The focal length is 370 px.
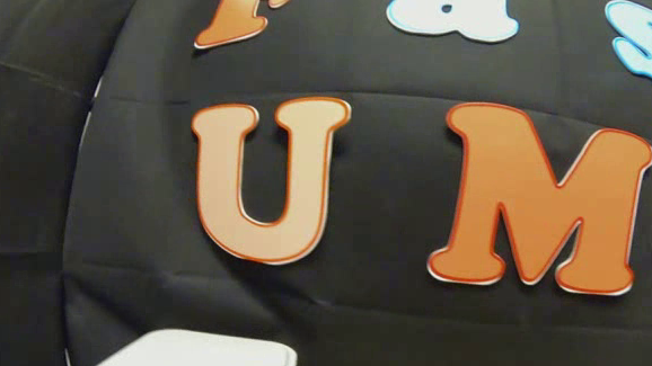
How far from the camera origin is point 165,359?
1.206 feet

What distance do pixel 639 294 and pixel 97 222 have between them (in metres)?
1.105

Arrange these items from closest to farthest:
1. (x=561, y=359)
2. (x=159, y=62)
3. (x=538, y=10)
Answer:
(x=561, y=359)
(x=538, y=10)
(x=159, y=62)

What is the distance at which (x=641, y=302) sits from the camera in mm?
416

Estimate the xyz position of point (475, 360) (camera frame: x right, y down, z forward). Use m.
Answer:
(0.248, 0.339, 0.501)

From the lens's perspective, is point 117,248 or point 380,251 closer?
point 380,251

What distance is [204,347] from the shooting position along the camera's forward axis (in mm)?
424

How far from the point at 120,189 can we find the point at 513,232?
783 mm

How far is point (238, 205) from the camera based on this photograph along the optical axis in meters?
0.653

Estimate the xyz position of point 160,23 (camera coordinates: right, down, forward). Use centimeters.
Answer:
(-45.8, -50.8, 81.6)

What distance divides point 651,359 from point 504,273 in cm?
39.5

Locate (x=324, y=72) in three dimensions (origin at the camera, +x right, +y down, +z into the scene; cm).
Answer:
(-1.0, -23.8, 65.7)

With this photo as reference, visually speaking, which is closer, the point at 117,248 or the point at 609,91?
the point at 609,91

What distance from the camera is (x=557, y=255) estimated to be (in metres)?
0.474

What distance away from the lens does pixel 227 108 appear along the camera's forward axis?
0.696 metres

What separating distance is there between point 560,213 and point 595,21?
480 mm

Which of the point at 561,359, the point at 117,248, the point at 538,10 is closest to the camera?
the point at 561,359

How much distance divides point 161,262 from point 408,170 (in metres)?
0.535

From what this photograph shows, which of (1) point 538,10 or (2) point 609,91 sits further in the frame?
(1) point 538,10

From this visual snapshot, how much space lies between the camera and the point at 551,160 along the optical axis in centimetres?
49.8

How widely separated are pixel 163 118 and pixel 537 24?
2.640 ft

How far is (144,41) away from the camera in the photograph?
31.44 inches

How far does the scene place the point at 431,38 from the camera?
0.614 meters
